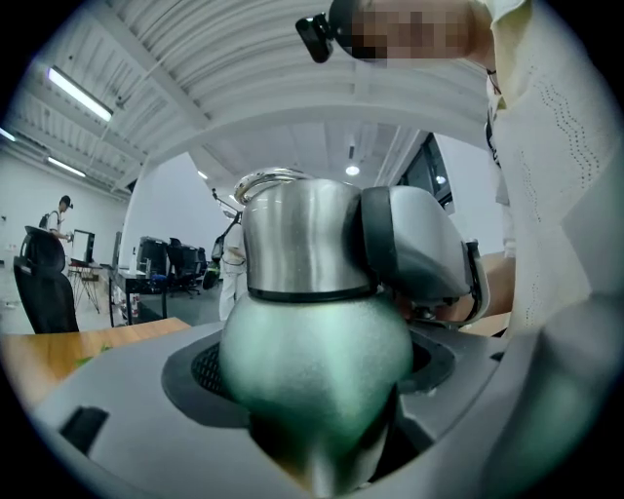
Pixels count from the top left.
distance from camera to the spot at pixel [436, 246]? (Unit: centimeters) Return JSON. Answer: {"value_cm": 4.9}
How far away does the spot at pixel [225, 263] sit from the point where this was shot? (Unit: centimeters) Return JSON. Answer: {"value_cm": 116.1}
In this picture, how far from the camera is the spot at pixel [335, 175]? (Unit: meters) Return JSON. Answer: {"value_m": 3.592}
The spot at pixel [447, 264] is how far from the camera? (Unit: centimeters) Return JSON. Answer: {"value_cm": 4.9}
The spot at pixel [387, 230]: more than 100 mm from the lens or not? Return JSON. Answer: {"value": false}
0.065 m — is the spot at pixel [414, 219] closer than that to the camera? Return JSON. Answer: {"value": true}
